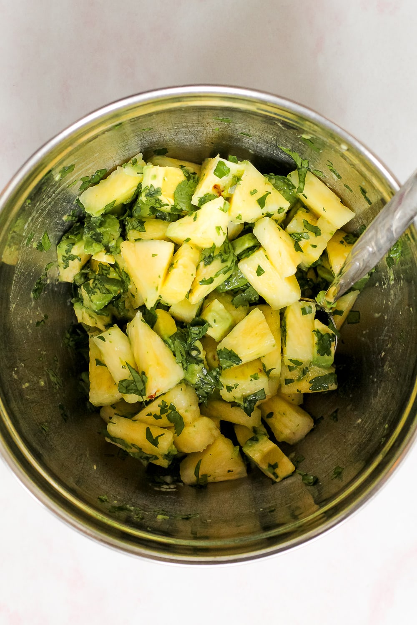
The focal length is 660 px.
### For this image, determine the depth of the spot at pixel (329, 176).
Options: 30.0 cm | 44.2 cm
30.0 cm

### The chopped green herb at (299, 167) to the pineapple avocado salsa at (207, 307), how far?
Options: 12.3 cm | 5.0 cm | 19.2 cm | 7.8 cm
7.8 cm

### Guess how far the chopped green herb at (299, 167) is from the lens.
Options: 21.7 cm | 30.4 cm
30.4 cm

